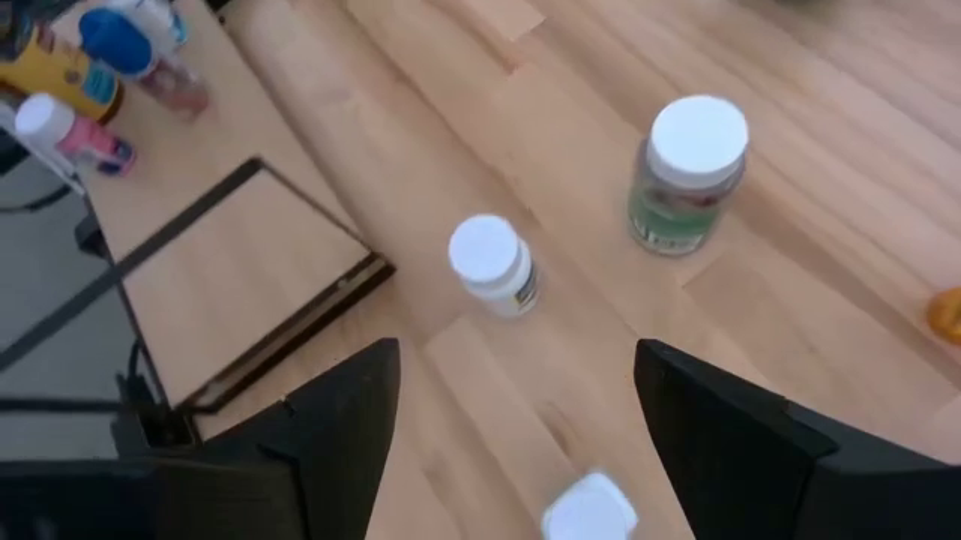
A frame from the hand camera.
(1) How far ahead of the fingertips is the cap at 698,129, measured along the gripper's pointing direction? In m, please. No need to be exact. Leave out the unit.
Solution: 0.18
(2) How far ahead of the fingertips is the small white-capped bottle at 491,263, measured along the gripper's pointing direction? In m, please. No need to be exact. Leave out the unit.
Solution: 0.18
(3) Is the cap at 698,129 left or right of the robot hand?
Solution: right
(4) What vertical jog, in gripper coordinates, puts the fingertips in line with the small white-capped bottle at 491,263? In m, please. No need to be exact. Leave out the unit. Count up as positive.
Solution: -0.04
